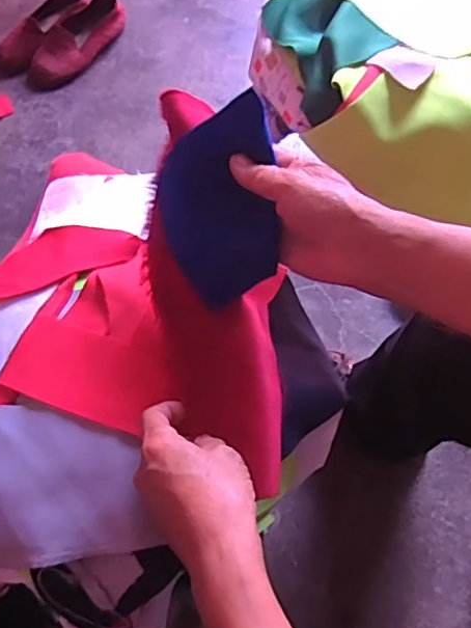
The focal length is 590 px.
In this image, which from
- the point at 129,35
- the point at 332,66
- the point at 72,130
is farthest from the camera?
the point at 129,35

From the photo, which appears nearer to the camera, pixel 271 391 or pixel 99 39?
pixel 271 391

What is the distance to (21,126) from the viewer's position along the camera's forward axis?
1.05 metres

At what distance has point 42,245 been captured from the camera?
1.709 ft

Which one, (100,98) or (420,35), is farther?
(100,98)

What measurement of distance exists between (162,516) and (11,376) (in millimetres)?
181

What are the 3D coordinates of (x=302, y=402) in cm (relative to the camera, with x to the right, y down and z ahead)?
(5.5, 7.4, 49.2)

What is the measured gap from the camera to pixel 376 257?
36.6 centimetres

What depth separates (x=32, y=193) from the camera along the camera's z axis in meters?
0.96

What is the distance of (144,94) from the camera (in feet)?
3.41

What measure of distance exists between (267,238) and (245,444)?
153 millimetres

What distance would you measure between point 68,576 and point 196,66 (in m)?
0.91

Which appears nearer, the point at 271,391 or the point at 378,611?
the point at 271,391

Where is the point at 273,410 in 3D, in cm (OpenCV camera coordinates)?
(2.9, 7.5, 45.9)

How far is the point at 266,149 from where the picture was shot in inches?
15.92

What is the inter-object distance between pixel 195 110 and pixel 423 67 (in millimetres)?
180

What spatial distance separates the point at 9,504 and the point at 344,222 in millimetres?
305

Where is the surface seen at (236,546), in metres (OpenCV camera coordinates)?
(0.000, 0.122, 0.306)

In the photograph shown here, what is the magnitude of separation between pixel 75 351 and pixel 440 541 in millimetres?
524

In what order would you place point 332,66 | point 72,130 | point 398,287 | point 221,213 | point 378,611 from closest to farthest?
point 398,287 < point 221,213 < point 332,66 < point 378,611 < point 72,130

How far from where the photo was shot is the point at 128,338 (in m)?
0.45

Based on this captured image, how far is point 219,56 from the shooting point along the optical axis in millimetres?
1088

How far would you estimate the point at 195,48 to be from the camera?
1103 millimetres
